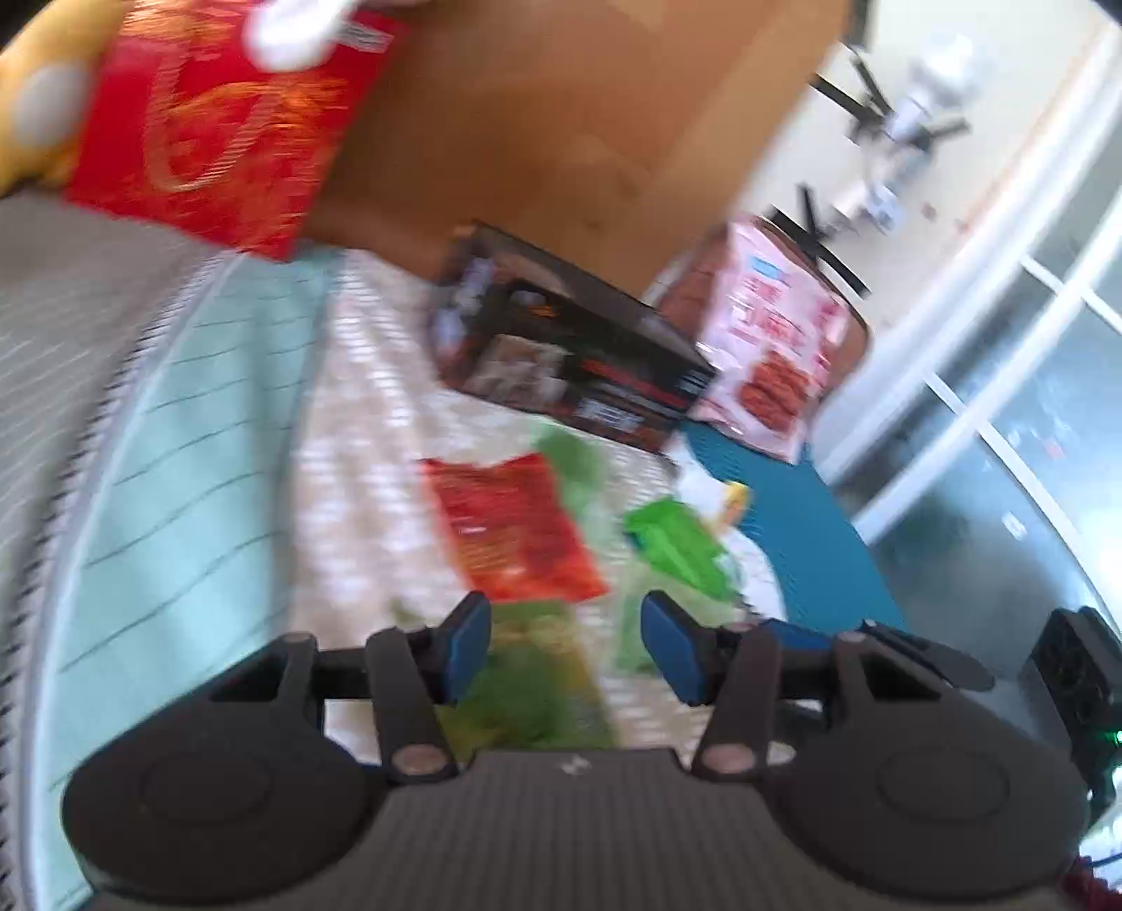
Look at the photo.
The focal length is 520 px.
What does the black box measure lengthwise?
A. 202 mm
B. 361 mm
A
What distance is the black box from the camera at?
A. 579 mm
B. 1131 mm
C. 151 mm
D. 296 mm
D
